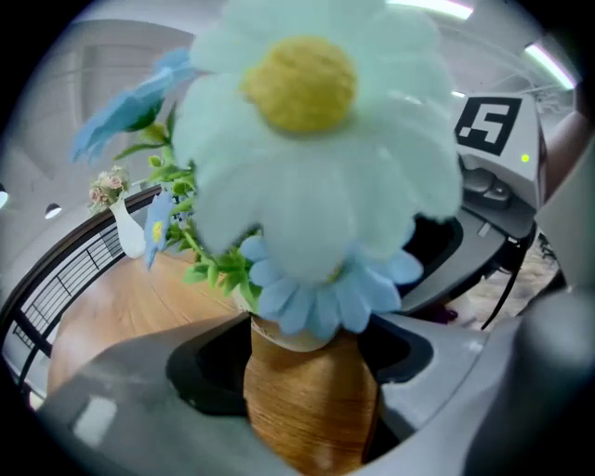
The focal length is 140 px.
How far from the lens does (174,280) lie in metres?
0.21

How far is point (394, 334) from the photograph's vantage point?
6.1 centimetres

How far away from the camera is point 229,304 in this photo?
16.1 centimetres

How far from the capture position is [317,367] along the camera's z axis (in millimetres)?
93

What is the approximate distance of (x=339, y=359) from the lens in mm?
97

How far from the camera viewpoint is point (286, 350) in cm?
10.9

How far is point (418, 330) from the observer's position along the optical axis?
0.183 ft

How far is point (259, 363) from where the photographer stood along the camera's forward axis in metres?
0.10

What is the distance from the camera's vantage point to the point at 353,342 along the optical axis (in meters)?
0.11
